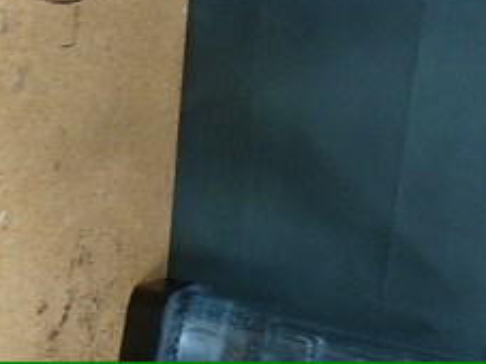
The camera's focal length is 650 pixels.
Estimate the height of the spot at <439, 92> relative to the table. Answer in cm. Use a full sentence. Measured up from the table, the spot at <439, 92> is at 21.5 centimeters.
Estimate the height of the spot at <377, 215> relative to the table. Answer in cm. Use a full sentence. Relative to the table, the height of the spot at <377, 215> is 18.1 centimeters.
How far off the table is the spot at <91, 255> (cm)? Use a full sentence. The spot at <91, 255> is 0.0 centimeters above the table.
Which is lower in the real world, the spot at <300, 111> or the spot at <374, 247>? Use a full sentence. The one that's lower is the spot at <300, 111>.
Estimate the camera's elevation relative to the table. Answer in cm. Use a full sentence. The camera is 16.1 centimeters above the table.
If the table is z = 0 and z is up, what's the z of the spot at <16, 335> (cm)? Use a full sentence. Measured up from the table, the spot at <16, 335> is at 0.0 centimeters.
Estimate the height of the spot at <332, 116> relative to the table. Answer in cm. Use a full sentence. The spot at <332, 116> is 13.5 centimeters above the table.
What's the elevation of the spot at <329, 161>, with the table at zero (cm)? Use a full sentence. Measured up from the table, the spot at <329, 161> is at 13.7 centimeters.
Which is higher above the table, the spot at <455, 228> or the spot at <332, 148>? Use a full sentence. Of the spot at <455, 228> and the spot at <332, 148>, the spot at <455, 228> is higher.
